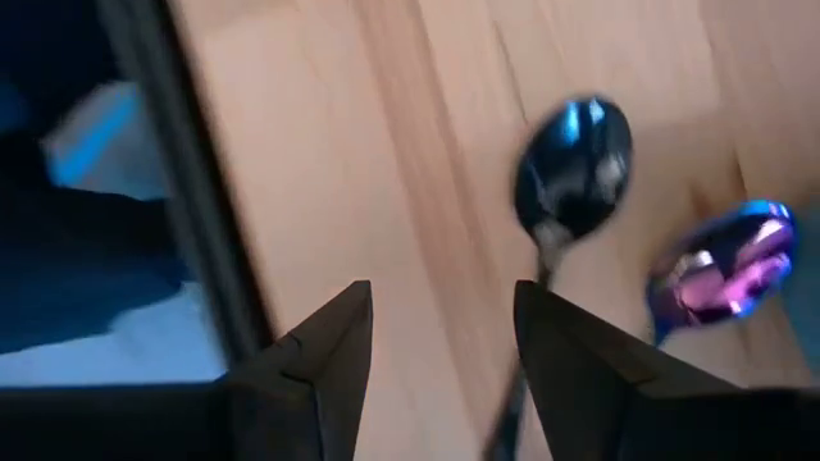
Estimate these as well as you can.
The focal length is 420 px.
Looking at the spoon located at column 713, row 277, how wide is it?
approx. 3.5cm
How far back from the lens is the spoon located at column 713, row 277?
approx. 15.0cm
